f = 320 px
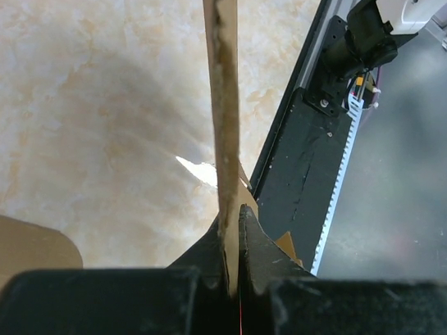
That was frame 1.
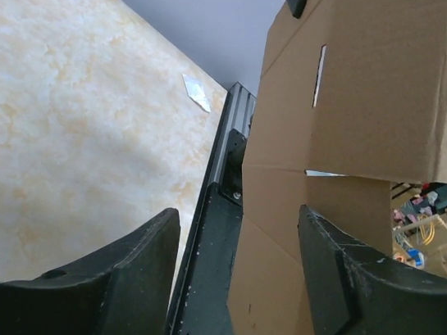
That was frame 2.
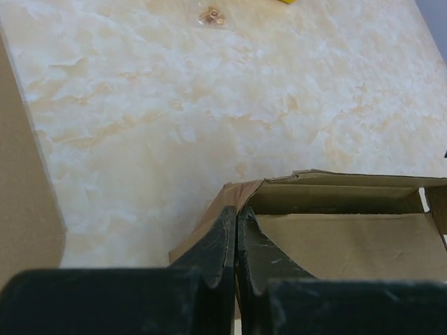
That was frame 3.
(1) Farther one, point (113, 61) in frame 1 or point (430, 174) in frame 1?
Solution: point (430, 174) in frame 1
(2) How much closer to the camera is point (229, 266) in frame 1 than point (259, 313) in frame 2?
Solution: 11 cm
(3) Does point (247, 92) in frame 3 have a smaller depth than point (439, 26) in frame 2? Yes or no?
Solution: no
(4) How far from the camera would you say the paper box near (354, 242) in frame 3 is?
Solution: about 19 cm
